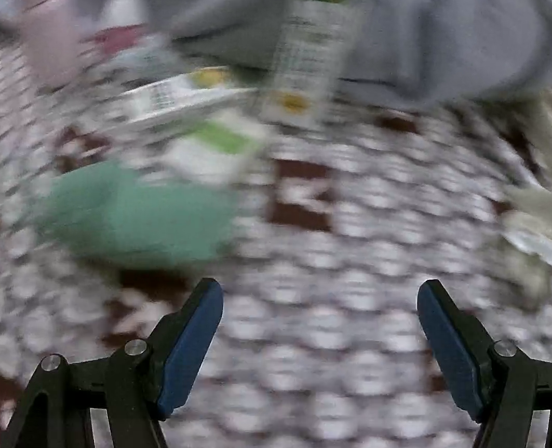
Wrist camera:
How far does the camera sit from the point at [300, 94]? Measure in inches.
approx. 9.4 inches
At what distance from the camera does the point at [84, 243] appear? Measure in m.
approx. 0.166 meters
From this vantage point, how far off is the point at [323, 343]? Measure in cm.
approx. 18.1 centimeters
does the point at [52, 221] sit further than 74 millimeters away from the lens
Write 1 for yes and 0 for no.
1
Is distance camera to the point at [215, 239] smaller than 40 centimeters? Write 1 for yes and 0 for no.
1
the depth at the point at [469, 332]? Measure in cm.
approx. 7.5 centimeters
